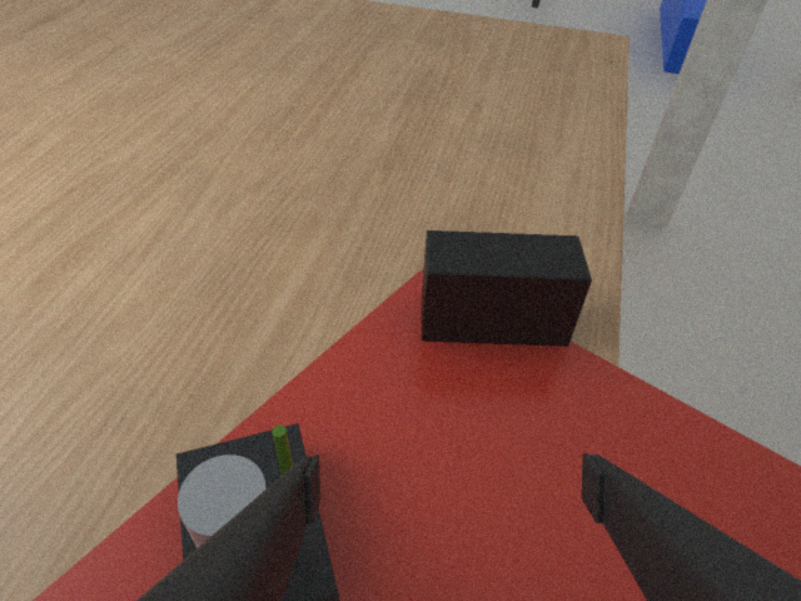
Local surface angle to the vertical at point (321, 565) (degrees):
90°
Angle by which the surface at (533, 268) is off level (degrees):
0°
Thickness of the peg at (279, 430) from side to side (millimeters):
5 mm
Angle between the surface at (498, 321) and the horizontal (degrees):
90°
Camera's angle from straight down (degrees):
45°
